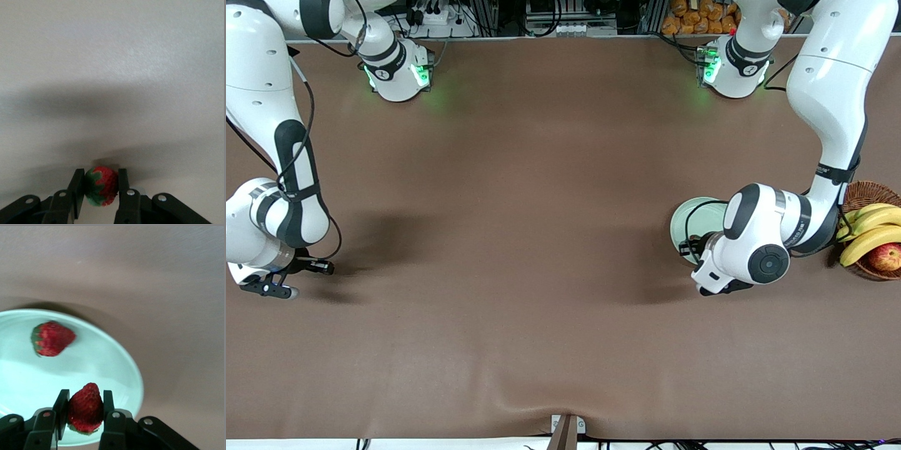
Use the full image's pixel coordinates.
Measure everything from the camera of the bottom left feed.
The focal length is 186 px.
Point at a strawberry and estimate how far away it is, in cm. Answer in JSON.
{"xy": [85, 408], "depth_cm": 13.3}
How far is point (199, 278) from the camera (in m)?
0.149
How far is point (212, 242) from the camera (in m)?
0.135
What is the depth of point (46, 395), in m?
0.226
